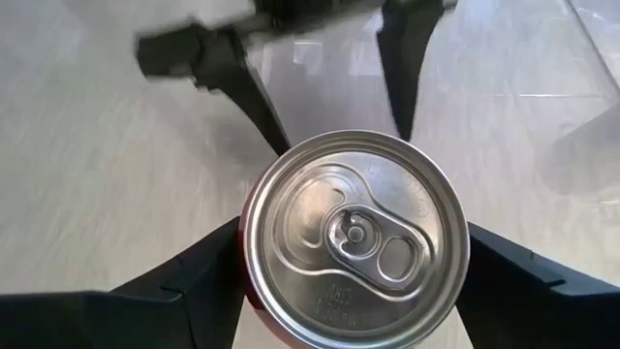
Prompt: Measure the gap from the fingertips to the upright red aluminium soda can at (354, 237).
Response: 1.2 cm

